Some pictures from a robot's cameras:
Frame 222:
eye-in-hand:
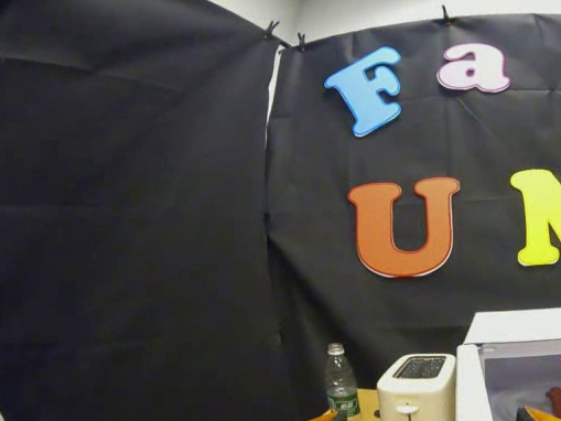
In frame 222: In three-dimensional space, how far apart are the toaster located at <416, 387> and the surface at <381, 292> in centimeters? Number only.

45.9

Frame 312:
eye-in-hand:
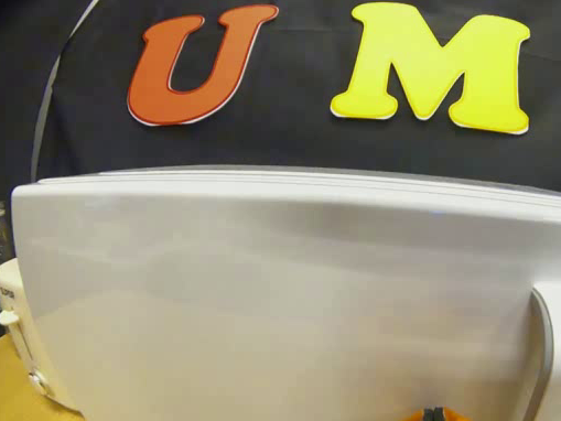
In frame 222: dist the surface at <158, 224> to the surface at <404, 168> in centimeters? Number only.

69.0

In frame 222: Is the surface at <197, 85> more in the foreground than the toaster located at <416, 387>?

nope

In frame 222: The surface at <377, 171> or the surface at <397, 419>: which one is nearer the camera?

surface at <397, 419>

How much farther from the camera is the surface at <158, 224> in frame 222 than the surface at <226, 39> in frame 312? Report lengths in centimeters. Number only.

21.6

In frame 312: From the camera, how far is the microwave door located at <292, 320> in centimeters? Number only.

12.4

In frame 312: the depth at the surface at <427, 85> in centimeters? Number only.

52.6

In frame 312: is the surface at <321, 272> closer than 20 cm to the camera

yep

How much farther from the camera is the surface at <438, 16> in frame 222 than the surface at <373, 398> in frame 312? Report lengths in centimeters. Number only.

94.1

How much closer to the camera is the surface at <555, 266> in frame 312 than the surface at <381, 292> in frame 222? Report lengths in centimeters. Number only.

80.6

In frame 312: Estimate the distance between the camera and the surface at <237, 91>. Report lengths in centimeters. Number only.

62.1

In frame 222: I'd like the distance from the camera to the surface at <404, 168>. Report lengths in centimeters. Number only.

96.1

